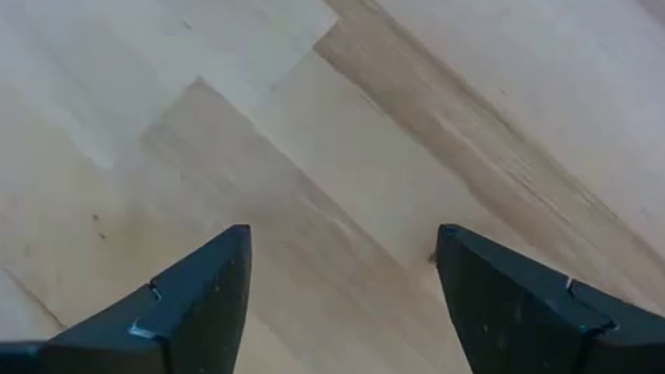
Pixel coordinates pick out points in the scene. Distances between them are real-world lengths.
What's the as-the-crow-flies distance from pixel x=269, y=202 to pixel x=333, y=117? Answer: 3.4 centimetres.
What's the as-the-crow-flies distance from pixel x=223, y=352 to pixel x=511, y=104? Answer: 11.4 centimetres.
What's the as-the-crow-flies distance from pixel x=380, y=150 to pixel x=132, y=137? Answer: 7.9 centimetres.
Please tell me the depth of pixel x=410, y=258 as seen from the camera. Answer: 14.6 centimetres.
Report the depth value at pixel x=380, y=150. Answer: 14.4 centimetres.
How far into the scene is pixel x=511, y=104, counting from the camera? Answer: 14.6 centimetres.
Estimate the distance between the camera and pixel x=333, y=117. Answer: 14.3 centimetres.
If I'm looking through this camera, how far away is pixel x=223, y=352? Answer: 8.5 centimetres.
